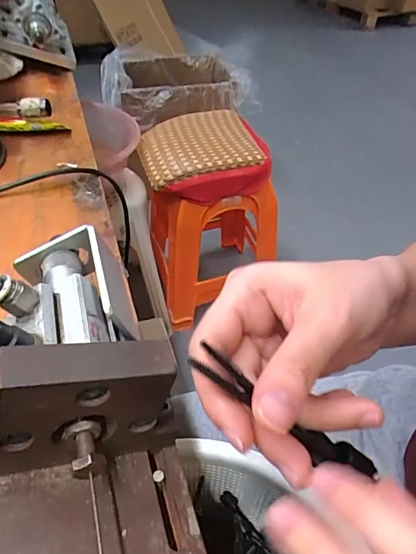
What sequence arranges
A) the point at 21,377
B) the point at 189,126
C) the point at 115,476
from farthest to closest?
1. the point at 189,126
2. the point at 115,476
3. the point at 21,377

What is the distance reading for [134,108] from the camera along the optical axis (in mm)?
1502

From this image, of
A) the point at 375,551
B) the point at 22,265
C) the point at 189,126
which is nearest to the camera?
the point at 375,551

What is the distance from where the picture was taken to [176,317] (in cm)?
121.3

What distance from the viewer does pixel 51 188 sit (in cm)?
44.7

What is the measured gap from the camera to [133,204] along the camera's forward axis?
100.7cm

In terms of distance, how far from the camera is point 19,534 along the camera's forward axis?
17.7 centimetres

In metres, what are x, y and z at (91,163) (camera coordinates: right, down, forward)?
(-0.137, -0.134, 0.486)

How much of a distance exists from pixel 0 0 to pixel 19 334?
821 mm

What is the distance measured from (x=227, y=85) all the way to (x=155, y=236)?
2.026 ft

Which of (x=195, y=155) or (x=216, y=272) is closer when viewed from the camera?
(x=195, y=155)

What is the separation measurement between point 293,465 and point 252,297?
71mm

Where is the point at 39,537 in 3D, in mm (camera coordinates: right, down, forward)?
(-73, 112, 178)

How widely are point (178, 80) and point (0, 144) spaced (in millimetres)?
1509

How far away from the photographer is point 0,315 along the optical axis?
0.315 m

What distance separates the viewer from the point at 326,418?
0.556 feet

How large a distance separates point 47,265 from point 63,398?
112 mm

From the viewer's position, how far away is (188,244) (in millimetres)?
1089

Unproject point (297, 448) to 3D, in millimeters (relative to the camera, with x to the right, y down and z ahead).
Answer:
(33, 64, 154)

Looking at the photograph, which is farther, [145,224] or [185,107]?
[185,107]

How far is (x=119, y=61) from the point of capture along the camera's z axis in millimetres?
1624

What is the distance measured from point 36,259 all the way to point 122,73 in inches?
60.29

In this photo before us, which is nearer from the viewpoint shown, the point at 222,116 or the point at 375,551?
the point at 375,551
